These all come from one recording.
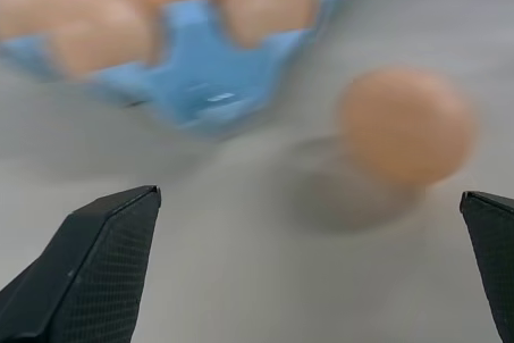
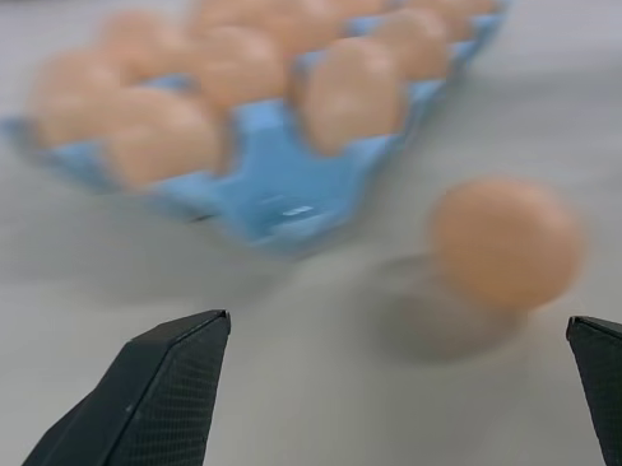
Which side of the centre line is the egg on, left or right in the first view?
right
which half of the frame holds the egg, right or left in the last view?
right
